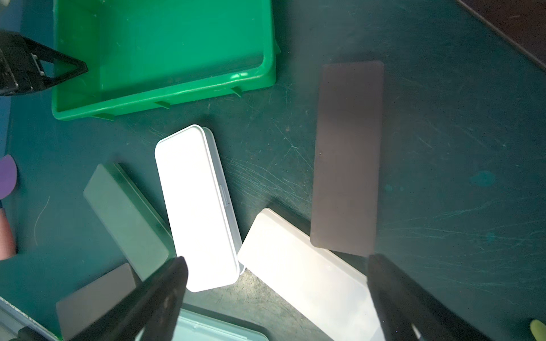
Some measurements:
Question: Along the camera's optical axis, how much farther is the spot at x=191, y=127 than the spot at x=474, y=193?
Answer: 7.0cm

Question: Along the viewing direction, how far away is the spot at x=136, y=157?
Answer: 32.8cm

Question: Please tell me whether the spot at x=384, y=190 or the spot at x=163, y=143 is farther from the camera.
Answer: the spot at x=163, y=143

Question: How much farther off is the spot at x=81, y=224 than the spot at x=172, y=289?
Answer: 27.5cm

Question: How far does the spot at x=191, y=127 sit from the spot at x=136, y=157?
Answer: 14.4cm

